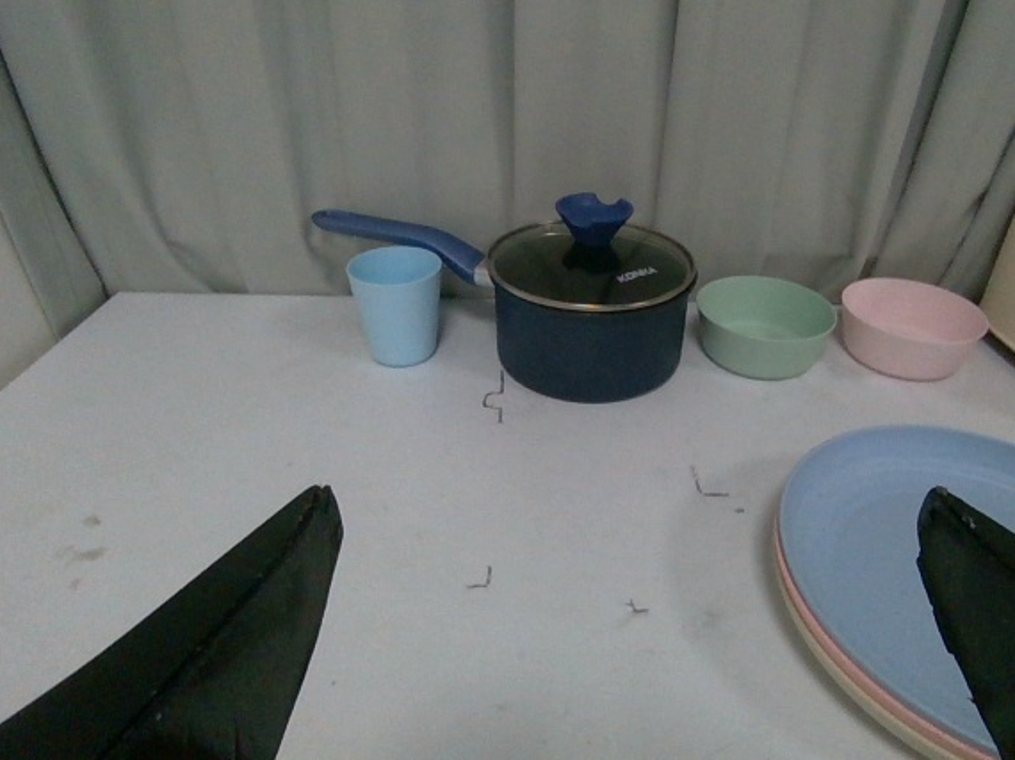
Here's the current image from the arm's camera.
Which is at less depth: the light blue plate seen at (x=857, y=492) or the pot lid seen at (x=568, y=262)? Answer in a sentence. The light blue plate seen at (x=857, y=492) and the pot lid seen at (x=568, y=262) differ in depth, and the closer of them is the light blue plate.
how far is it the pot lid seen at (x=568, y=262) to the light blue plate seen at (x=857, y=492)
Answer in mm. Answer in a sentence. Going straight from the pot lid seen at (x=568, y=262) to the light blue plate seen at (x=857, y=492) covers 266 mm.
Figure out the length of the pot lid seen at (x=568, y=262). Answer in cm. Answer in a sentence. Judging from the image, the pot lid seen at (x=568, y=262) is about 16.3 cm long.
